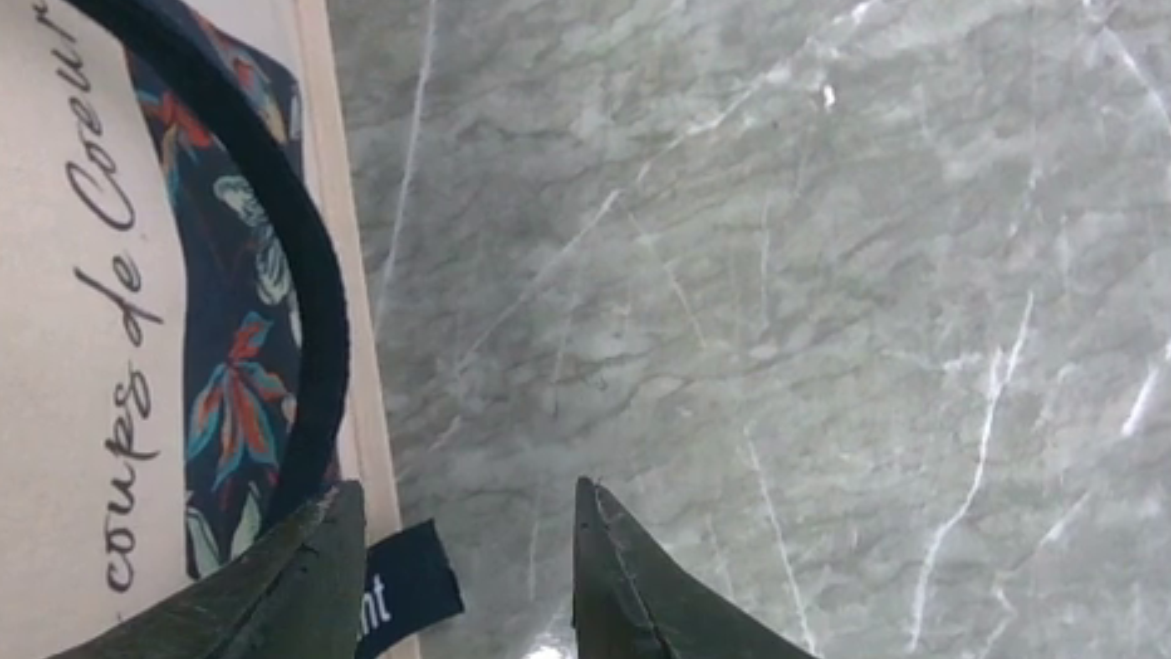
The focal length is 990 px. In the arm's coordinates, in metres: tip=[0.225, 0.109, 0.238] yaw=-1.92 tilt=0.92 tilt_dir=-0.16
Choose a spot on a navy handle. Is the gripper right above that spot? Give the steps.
Navy handle: at (312, 267)
Going straight down, the gripper lands at: (637, 446)
Error right in the picture ≈ -0.071 m
Error up in the picture ≈ 0.053 m
Picture right, in the arm's axes = (cos(yaw), sin(yaw)) = (cos(-1.92), sin(-1.92)) = (-0.342, -0.940)
Picture up, in the arm's axes = (-sin(yaw), cos(yaw)) = (0.940, -0.342)
Move = error right · picture right + error up · picture up = -0.071 · (-0.342, -0.940) + 0.053 · (0.940, -0.342) = (0.074, 0.049) m
Goal = tip + move = (0.225, 0.109) + (0.074, 0.049) = (0.299, 0.158) m
Length of the move = √(0.074² + 0.049²) = 0.089 m
Lined up (within 0.02 m)? 0.089 ≥ 0.02, so no
